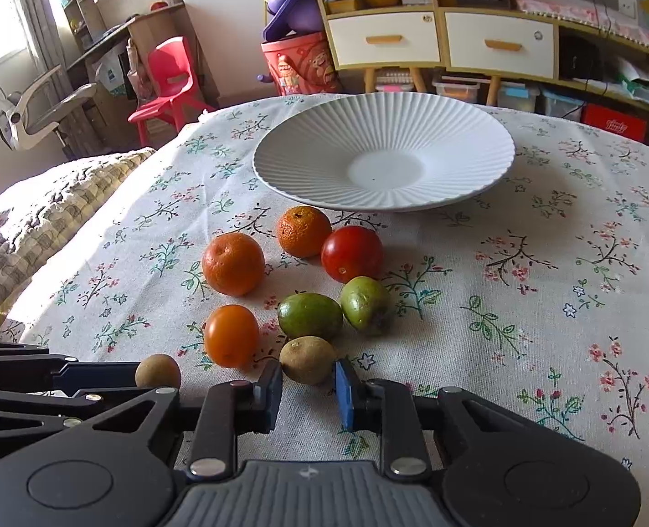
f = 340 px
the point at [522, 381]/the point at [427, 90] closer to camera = the point at [522, 381]
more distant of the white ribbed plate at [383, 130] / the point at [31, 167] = the point at [31, 167]
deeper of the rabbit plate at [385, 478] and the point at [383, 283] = no rabbit plate in this image
